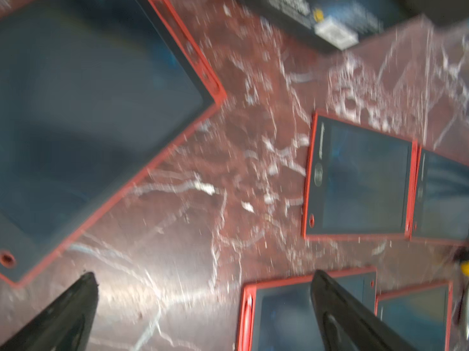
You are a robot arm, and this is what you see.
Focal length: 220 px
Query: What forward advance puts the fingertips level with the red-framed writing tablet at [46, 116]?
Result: About 9.1 cm
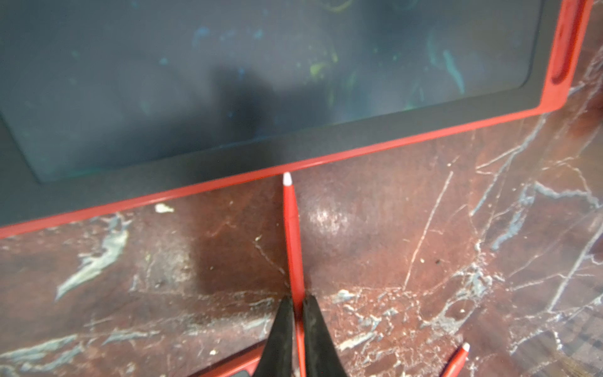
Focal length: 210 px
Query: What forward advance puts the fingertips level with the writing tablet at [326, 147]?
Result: About 1.1 cm
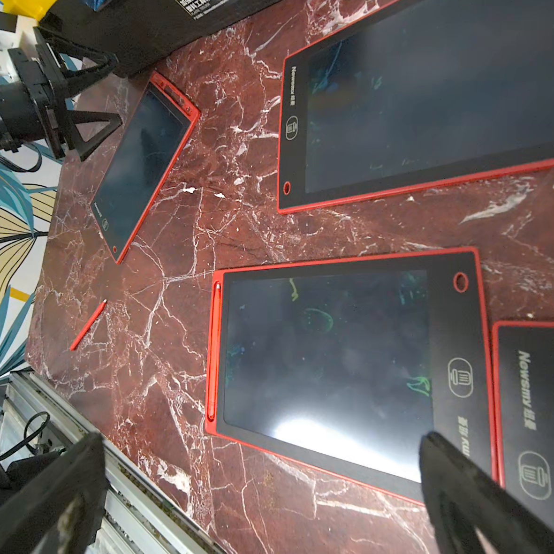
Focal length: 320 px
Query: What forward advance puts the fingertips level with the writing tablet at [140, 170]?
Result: About 38.1 cm
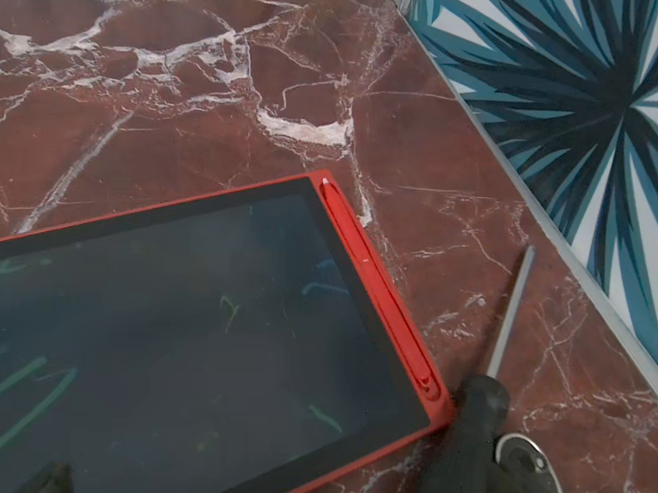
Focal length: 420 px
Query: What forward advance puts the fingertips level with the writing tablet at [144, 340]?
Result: About 8.6 cm
